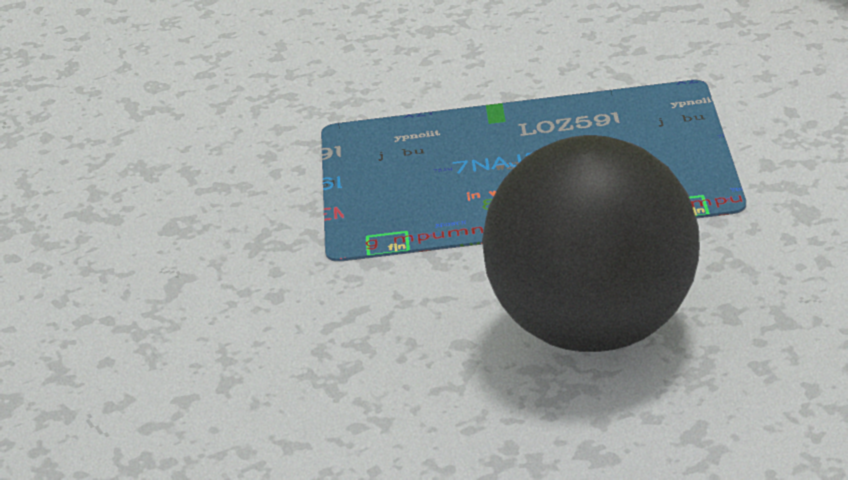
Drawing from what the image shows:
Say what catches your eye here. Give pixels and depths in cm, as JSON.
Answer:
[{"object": "card", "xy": [473, 148], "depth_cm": 47.0}]

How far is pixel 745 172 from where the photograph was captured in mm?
452

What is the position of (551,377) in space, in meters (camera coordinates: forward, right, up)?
(0.402, 0.023, -0.025)

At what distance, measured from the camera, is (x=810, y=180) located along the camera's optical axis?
44.7 cm

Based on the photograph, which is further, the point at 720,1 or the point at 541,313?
the point at 720,1

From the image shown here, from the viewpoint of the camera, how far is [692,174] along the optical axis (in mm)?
452

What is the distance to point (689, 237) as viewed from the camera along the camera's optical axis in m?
0.39

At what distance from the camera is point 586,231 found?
1.252 feet

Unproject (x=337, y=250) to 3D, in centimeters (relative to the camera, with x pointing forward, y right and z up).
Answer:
(44.3, -1.8, -0.2)

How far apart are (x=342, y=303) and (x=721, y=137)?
0.09m

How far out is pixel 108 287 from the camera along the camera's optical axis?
0.44 m

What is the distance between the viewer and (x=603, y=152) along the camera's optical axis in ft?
1.28

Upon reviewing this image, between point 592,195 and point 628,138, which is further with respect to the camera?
point 628,138

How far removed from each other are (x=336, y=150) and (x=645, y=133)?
67 mm

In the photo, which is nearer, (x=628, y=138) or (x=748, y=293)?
(x=748, y=293)

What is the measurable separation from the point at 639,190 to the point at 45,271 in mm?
134

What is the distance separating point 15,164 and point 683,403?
17.4cm

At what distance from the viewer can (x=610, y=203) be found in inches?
15.07
